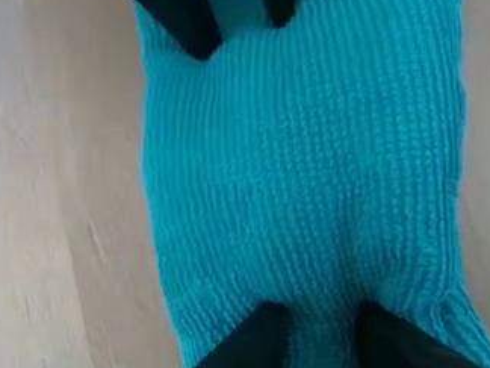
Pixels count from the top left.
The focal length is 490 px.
What 3D move, in the hand's own frame, puts the fingertips on the teal towel @ (304, 129) (mm)? Roughly is fine.
Answer: left: 4 mm, up: 43 mm, forward: 15 mm
